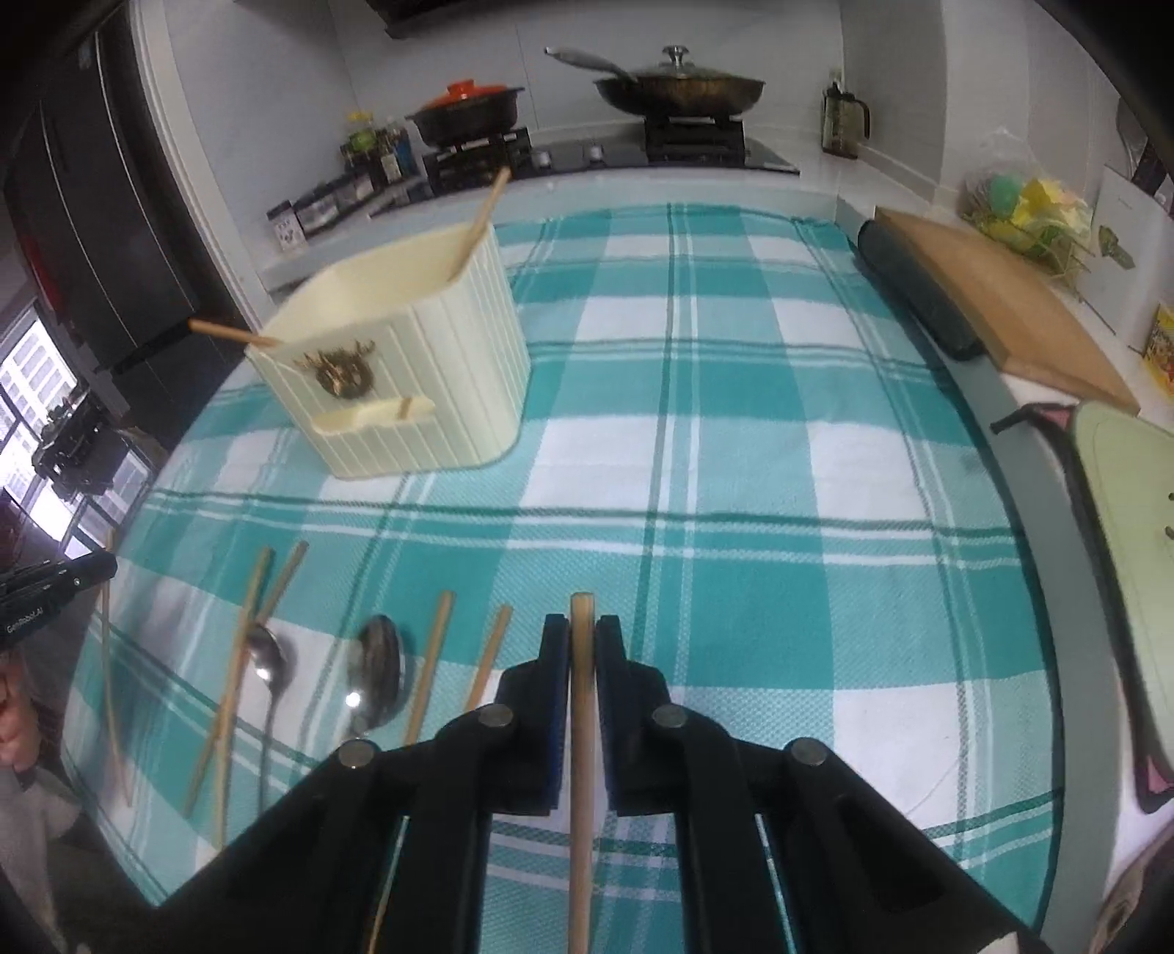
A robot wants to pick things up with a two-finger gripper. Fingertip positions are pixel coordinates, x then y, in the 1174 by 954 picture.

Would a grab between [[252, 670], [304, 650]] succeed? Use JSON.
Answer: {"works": true}

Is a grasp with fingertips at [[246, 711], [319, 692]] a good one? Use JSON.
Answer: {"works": false, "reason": "misses"}

